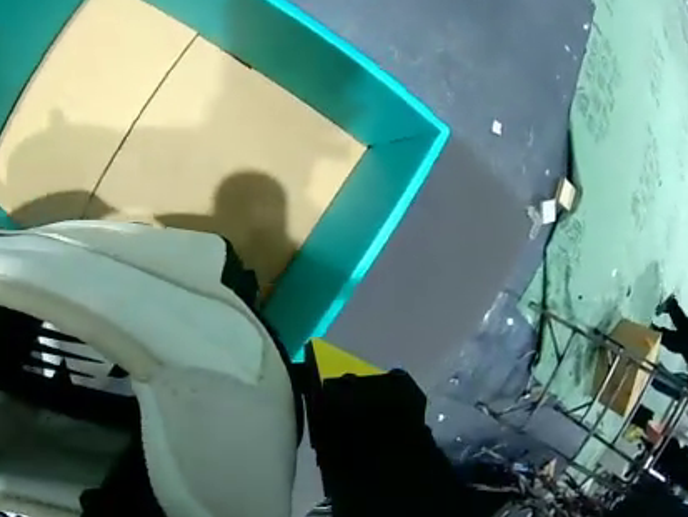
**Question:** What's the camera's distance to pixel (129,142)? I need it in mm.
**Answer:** 283

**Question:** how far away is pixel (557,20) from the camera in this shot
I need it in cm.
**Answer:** 123.8

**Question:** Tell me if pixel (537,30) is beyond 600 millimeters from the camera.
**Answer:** Yes

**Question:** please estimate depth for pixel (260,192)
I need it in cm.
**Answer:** 33.6

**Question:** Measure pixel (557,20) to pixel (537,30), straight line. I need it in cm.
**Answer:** 21.7

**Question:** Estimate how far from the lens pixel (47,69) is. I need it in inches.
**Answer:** 9.0

